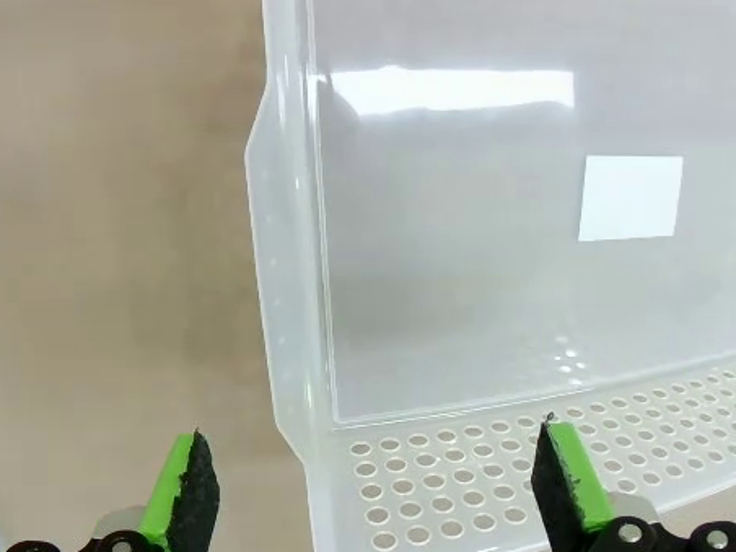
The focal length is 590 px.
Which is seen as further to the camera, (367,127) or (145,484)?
(145,484)

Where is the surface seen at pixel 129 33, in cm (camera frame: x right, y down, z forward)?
(-7.8, -8.0, 17.2)

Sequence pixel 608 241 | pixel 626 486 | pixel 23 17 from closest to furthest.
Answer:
pixel 23 17 → pixel 626 486 → pixel 608 241

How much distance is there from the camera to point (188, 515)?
0.125 metres

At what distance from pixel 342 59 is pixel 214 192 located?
6.3cm

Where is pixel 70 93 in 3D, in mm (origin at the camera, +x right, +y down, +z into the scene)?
(-100, -62, 175)

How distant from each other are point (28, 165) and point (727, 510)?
1.466ft

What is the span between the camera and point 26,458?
0.223 metres

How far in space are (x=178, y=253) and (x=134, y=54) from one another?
2.81 inches

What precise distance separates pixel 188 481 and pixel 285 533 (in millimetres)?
149

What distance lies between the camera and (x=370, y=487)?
0.697ft

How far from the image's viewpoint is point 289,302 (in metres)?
0.137

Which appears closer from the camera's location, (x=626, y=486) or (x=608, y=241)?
(x=626, y=486)

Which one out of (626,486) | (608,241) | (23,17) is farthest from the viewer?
(608,241)

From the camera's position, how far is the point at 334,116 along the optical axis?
19.5 cm

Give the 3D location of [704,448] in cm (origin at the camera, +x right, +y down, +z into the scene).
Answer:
(14.4, 7.3, 21.7)

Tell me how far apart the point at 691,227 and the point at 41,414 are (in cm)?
29.4

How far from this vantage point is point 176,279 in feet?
0.676

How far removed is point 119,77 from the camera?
176 mm

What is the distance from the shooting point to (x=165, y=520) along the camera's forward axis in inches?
4.59

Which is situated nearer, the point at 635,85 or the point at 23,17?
the point at 23,17

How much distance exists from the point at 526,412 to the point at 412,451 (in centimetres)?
5.7

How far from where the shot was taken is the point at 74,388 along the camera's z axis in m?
0.215
